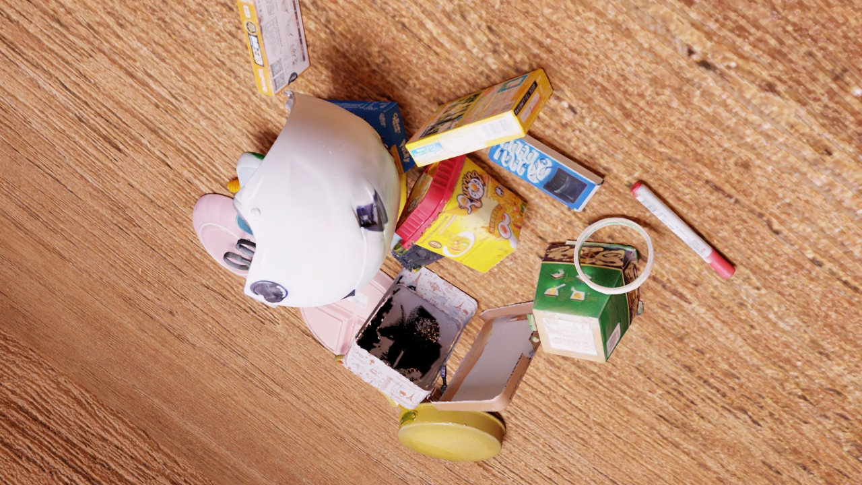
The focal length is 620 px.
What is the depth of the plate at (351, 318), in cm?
104.0
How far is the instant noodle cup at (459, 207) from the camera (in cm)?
73.5
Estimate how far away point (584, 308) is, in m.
0.69
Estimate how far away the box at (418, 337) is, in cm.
86.4
